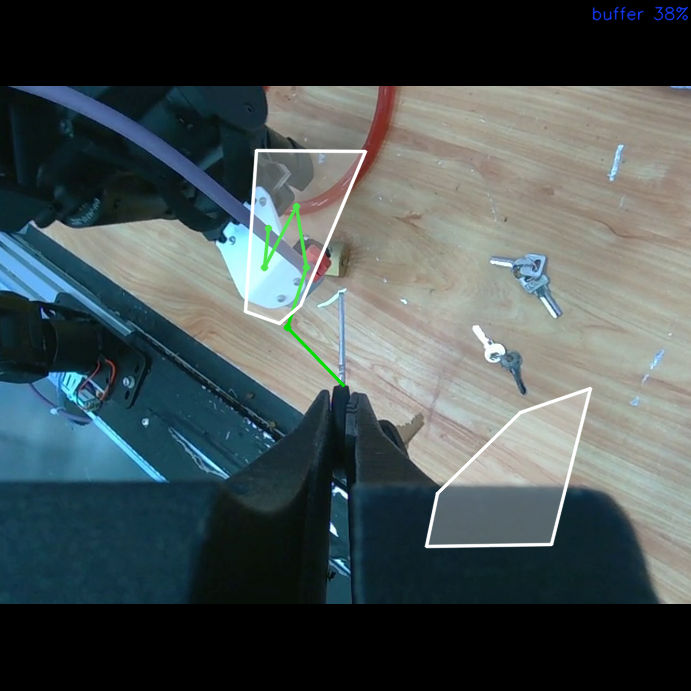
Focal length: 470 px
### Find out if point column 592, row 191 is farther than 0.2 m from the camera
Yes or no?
Yes

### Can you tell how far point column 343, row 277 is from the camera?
0.427 m.

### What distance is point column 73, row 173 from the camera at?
0.223 m or so.

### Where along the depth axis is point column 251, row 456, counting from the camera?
Its depth is about 0.473 m.

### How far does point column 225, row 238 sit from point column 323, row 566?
About 0.283 m.

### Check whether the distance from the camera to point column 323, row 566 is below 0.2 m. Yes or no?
Yes

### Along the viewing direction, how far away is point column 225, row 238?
Depth: 0.330 m.

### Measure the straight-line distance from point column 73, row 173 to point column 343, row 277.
Straight line: 0.241 m.

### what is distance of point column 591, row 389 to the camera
Somewhere near 0.325 m.

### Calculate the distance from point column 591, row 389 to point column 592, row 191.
roughly 0.144 m

